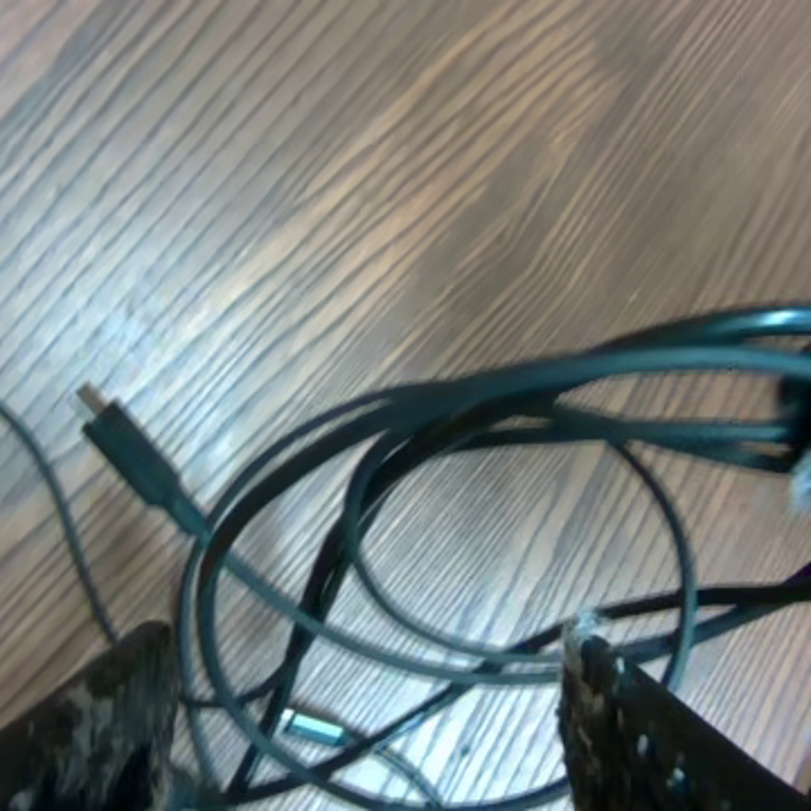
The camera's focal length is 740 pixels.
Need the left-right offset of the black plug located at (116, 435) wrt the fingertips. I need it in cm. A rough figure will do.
9 centimeters left
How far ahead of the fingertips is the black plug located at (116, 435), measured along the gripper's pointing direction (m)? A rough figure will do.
0.16 meters
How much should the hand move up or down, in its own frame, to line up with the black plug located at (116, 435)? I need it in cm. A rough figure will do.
5 centimeters down
